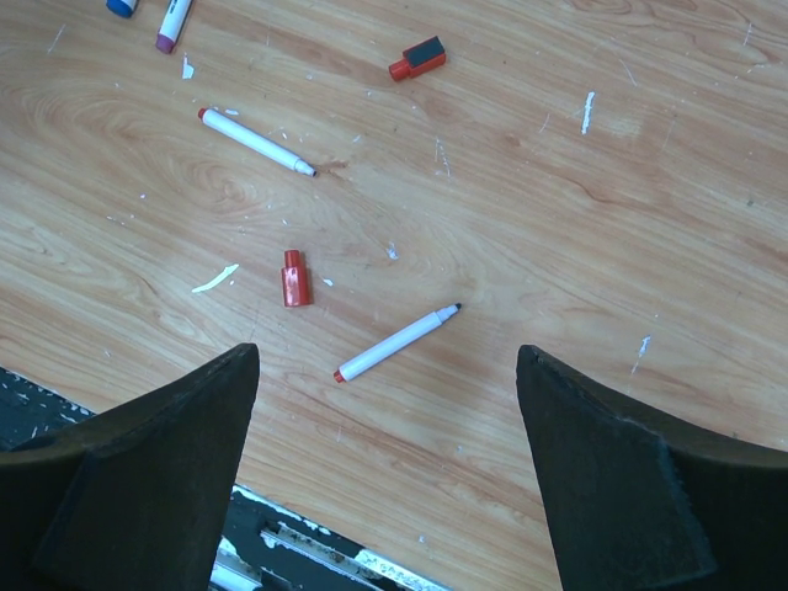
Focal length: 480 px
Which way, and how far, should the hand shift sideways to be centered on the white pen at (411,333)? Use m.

The lateral offset of the white pen at (411,333) from the gripper fingertips is 0.019 metres to the right.

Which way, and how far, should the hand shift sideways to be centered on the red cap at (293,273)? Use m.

The lateral offset of the red cap at (293,273) from the gripper fingertips is 0.052 metres to the left.

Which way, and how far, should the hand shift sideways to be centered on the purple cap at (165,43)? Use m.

The lateral offset of the purple cap at (165,43) from the gripper fingertips is 0.136 metres to the left.

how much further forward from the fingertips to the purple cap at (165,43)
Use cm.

Counting only the direction the gripper points, the purple cap at (165,43) is ahead of the jaw tips by 23.3 centimetres.

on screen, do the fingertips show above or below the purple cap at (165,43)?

The fingertips appear below the purple cap at (165,43) in the picture.

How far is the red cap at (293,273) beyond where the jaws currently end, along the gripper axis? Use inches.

Along where the gripper points, the separation between its tips and the red cap at (293,273) is 4.4 inches.

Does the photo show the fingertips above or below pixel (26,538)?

The fingertips appear above pixel (26,538) in the photo.

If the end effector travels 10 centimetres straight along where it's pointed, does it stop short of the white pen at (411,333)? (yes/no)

no

